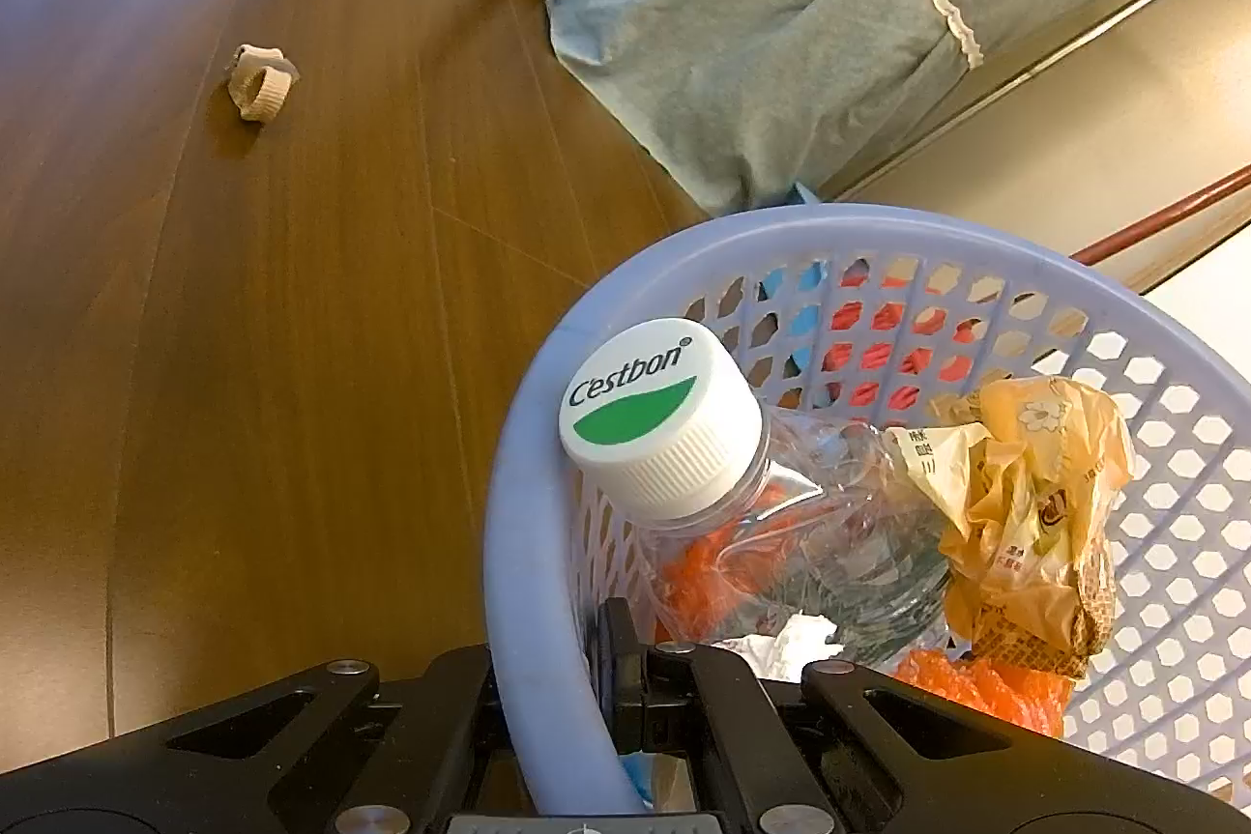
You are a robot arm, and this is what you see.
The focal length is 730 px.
[request] If someone at the camera is told to take the leftmost of the two, which do they pick, the tan wrapper at [1028, 473] or the white Cestbon cap at [657, 416]?
[reply] the white Cestbon cap
[request] A hand sweeping in sideways from the left side of the frame would come level with which one first, the white Cestbon cap at [657, 416] or the tan wrapper at [1028, 473]?
[reply] the white Cestbon cap
[request] Is it false that the lilac perforated basket at [851, 311] sits left of the photo's centre?
[reply] yes
